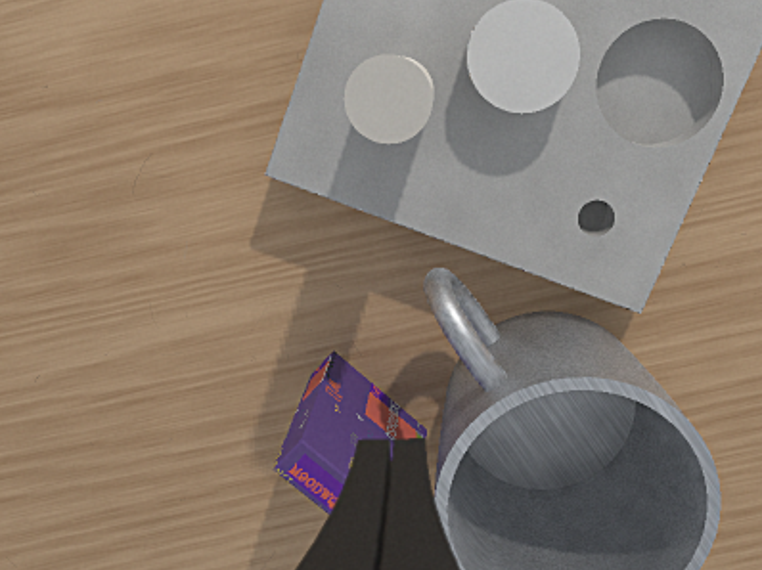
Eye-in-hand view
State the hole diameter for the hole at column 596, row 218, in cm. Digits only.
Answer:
1.5
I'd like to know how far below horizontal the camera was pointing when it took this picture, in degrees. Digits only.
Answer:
73
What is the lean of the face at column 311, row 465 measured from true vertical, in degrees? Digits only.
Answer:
89
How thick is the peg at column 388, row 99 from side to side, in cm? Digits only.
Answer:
2.7
